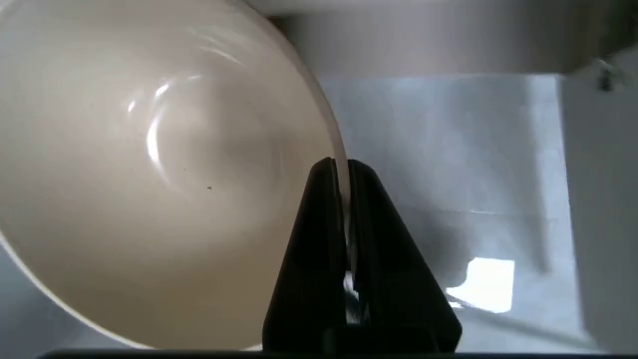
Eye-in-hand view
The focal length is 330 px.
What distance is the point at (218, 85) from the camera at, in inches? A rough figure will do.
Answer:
Approximately 6 in.
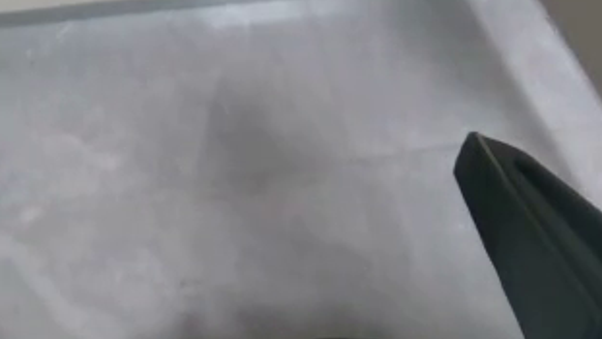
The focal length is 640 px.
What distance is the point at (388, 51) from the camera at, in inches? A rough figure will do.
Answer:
Approximately 36 in.
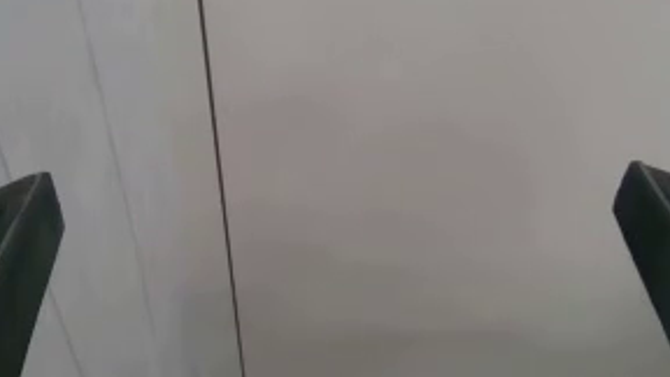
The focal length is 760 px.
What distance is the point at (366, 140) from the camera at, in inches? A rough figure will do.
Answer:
Approximately 18 in.
